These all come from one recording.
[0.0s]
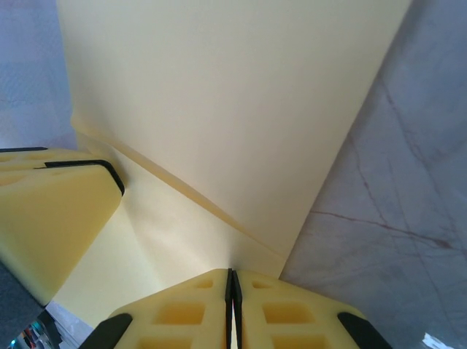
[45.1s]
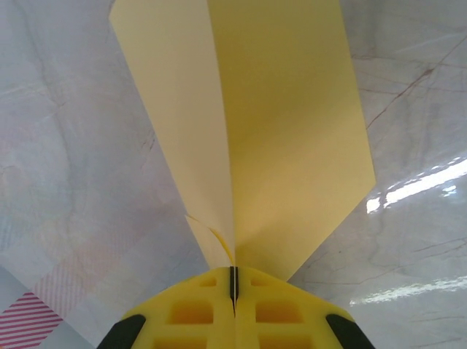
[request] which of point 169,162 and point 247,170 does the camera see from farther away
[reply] Point 169,162.
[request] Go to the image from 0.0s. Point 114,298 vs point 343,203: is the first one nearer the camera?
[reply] No.
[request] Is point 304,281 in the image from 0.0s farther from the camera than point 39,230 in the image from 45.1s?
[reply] No.
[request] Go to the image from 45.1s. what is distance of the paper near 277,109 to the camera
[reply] Roughly 0.104 m.
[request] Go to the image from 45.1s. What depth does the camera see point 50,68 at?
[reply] Roughly 0.162 m.
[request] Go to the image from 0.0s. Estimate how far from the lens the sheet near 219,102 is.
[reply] Roughly 0.069 m.
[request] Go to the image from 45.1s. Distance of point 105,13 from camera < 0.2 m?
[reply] Yes.
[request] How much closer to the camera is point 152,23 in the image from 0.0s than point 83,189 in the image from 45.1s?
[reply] 0.149 m.
